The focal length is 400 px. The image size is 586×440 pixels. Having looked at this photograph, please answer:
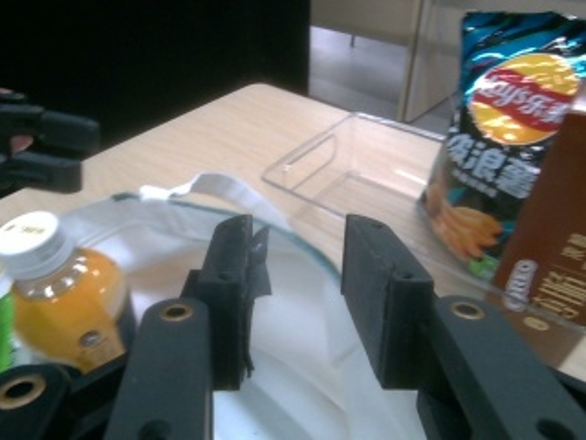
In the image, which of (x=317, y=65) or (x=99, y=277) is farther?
(x=317, y=65)

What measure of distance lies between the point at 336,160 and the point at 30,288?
1.264ft

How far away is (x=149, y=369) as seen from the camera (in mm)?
54

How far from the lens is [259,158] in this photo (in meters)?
0.513

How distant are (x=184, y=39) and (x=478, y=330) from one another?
1435 millimetres

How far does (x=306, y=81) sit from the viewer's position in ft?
4.786

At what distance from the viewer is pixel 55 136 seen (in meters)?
0.286

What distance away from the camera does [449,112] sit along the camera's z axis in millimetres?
1808

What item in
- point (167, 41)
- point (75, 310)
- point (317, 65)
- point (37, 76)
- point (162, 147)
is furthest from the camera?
point (317, 65)

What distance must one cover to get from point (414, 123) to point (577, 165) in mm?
1676

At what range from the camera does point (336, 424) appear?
249 millimetres

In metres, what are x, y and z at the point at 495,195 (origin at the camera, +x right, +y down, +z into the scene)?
(0.135, -0.017, 0.277)

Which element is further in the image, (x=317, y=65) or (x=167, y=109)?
(x=317, y=65)

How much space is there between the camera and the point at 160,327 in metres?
0.062

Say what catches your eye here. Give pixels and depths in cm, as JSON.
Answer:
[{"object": "bottle", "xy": [63, 294], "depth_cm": 18.0}]

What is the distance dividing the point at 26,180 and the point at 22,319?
0.104m

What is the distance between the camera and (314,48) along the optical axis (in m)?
2.519

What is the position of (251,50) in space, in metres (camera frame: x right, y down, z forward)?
(-0.156, -0.636, 1.485)
